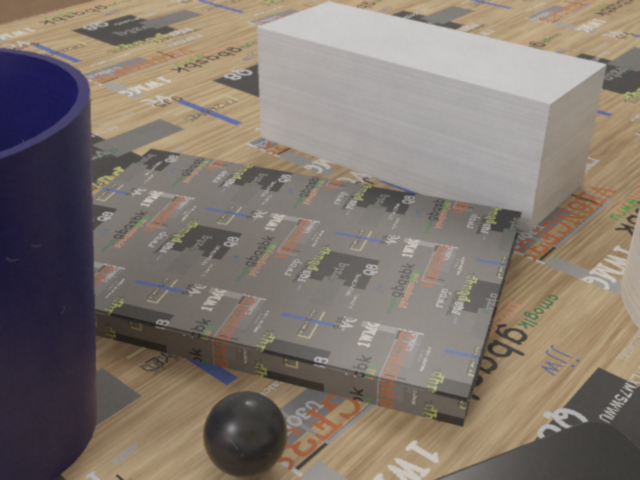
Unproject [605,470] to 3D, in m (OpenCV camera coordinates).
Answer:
(0.086, 0.069, 0.246)

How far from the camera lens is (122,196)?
0.379 meters

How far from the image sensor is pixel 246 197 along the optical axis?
37.9 cm

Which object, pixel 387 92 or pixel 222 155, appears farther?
pixel 222 155

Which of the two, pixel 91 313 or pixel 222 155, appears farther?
pixel 222 155

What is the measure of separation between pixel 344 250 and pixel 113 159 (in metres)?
0.163

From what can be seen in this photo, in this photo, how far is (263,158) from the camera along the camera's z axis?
441 millimetres

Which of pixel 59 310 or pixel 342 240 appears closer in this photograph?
pixel 59 310

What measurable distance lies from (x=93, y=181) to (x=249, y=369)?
172mm

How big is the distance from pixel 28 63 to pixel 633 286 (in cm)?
23.4

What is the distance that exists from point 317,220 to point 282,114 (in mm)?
105

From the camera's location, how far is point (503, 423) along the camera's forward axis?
0.897 feet

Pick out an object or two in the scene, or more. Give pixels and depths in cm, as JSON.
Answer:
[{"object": "block", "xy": [430, 107], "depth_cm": 38.3}]

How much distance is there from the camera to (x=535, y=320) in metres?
0.321

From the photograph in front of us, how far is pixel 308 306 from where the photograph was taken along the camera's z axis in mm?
308

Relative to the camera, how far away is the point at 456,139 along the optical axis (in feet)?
1.251

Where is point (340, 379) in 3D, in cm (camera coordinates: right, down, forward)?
(0.7, 4.8, 28.0)

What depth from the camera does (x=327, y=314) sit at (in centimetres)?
30.4
